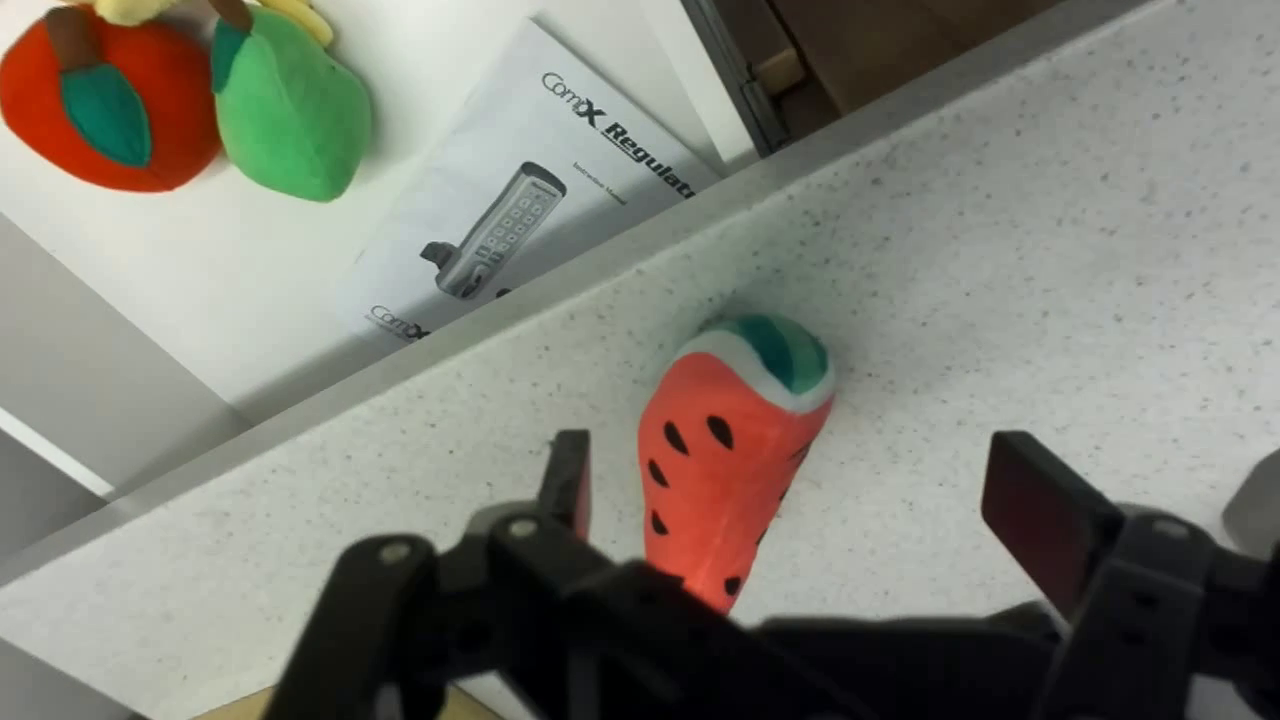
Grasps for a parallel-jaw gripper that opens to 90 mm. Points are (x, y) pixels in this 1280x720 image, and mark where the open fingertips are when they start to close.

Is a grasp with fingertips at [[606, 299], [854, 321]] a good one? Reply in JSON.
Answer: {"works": false, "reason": "off_balance"}

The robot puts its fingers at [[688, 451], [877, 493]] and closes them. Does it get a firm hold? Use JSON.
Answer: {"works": false, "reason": "finger_hits_object"}

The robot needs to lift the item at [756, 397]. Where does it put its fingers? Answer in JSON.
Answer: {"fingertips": [[605, 426], [811, 457]]}

